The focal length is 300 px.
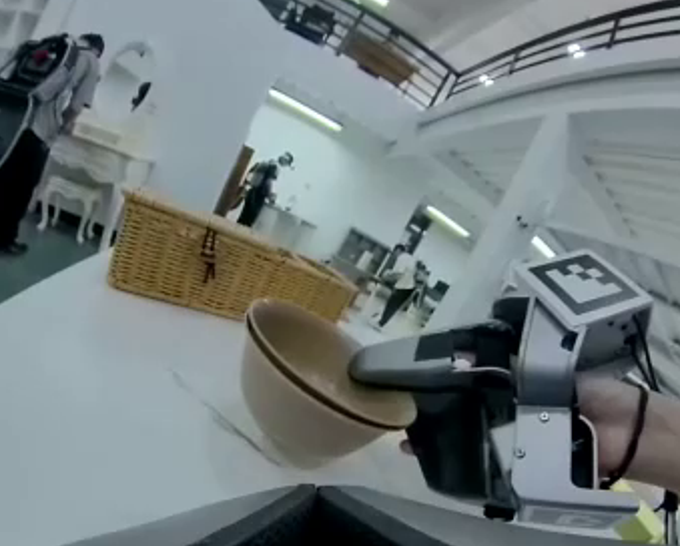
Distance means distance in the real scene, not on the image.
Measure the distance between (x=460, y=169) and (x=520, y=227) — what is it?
258.8 centimetres

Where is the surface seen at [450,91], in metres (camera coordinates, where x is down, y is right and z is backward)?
(-2.527, 1.525, -3.947)

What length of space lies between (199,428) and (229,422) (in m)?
0.023

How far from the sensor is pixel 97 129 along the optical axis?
179.2 cm

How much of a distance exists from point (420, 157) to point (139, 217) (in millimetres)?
4683

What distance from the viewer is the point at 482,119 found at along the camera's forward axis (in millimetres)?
2722

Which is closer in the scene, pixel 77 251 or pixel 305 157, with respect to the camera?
pixel 77 251

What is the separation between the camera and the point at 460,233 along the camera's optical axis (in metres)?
4.654

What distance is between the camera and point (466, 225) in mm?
4663

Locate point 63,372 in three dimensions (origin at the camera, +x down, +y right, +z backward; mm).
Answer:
(54, -170, -135)

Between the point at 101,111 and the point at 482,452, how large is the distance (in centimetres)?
289.5

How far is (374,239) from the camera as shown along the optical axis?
196.29 inches

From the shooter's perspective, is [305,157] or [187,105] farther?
[305,157]

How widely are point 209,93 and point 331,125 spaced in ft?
8.443

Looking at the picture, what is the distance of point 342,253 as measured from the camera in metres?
4.901

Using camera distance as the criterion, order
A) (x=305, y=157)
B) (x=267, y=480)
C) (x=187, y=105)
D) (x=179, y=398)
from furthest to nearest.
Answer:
(x=305, y=157) → (x=187, y=105) → (x=179, y=398) → (x=267, y=480)

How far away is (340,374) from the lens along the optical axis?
0.210 metres

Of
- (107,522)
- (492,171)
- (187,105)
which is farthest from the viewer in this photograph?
(492,171)

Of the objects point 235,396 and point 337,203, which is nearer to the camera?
point 235,396

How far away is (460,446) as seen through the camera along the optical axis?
161 mm

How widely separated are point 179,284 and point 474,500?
323mm

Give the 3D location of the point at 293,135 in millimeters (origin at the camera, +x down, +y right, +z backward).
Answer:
(-2006, -632, -4303)

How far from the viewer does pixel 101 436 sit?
0.113m
